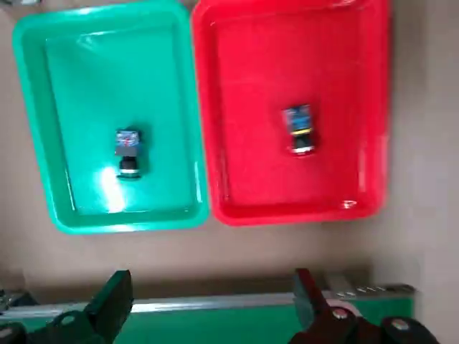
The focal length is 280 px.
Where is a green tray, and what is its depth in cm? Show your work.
Location: (104, 69)
Edges: (31, 128), (197, 111)
Size in the image = sqrt((197 - 31)^2 + (128 - 111)^2) = 167 px
Real size ≈ 25.6 cm
Distance = focal length * real size / size in the image = 280 * 25.6 / 167 = 42.9 cm
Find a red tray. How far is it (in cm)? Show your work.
Location: (271, 56)
Edges: (201, 112), (386, 112)
Size in the image = 386 - 201 = 185 px
Real size ≈ 26.0 cm
Distance = focal length * real size / size in the image = 280 * 26.0 / 185 = 39.4 cm
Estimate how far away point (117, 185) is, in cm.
46.0
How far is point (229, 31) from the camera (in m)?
0.403
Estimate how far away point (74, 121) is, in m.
0.443
